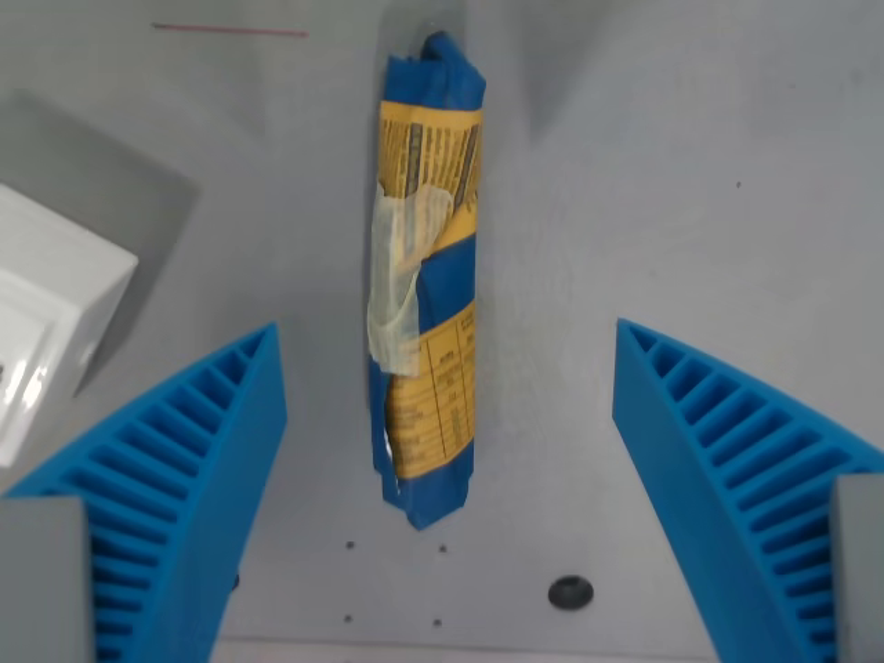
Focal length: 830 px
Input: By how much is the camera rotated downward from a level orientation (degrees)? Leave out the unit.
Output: 66
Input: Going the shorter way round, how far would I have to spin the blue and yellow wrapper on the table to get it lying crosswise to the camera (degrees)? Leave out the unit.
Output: 90
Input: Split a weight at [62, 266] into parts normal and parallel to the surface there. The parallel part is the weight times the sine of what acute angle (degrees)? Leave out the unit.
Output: 89
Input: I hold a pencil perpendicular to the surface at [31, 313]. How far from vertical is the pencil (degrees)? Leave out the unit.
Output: 18
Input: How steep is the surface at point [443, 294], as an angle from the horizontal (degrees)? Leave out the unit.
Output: 48
